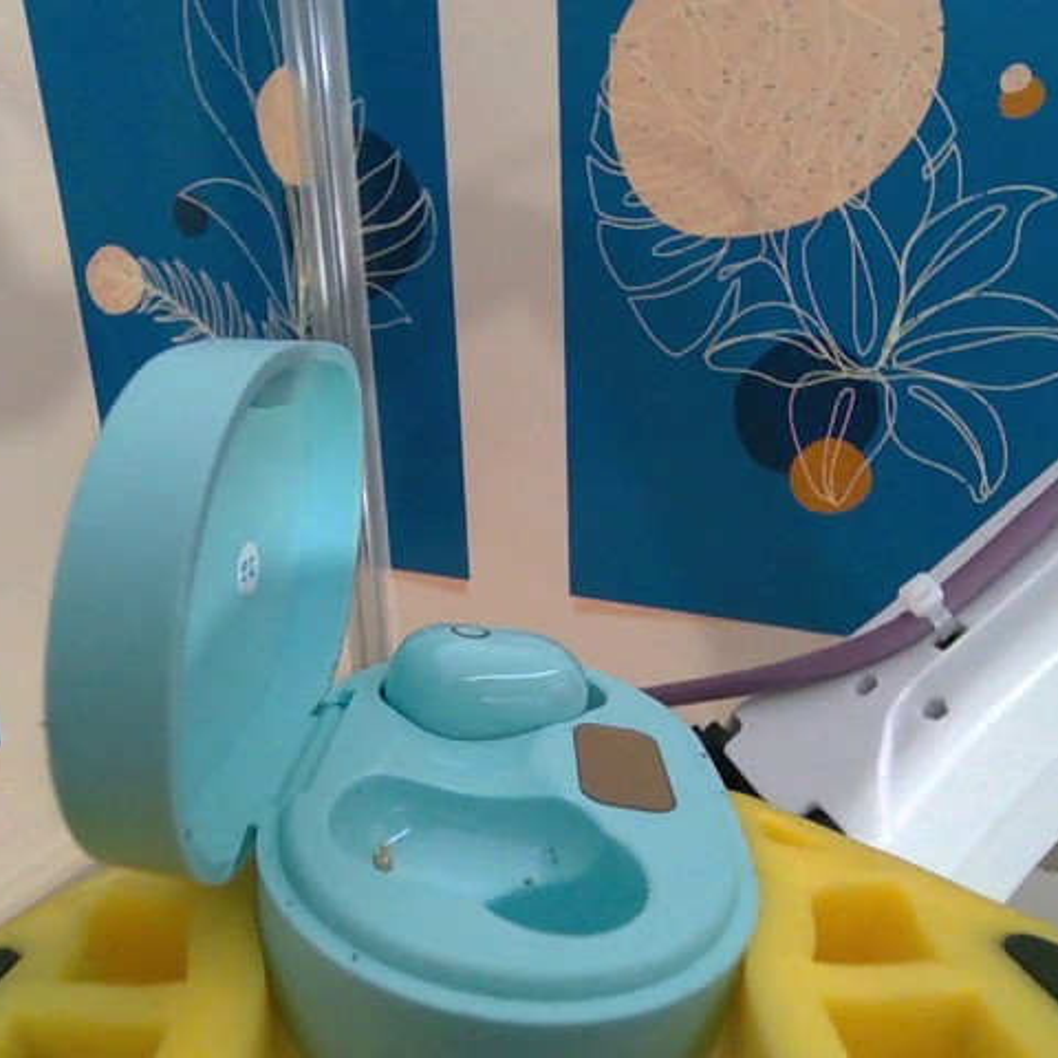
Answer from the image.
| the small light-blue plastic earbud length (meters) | 0.022 |
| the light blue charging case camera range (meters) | 0.076 |
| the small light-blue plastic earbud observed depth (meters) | 0.090 |
